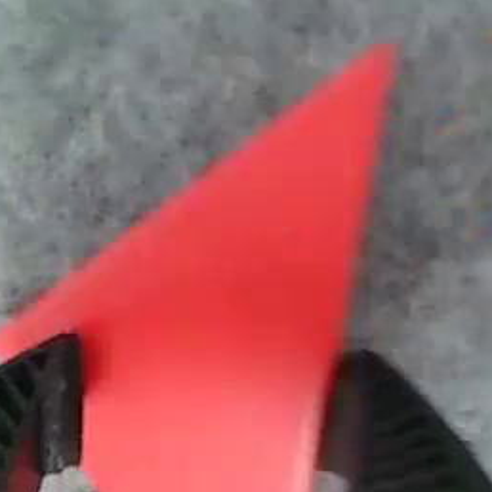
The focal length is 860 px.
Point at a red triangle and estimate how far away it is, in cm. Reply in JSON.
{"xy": [208, 317], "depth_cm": 11.3}
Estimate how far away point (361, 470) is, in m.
0.10
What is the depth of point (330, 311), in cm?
10.9
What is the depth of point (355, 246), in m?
0.11
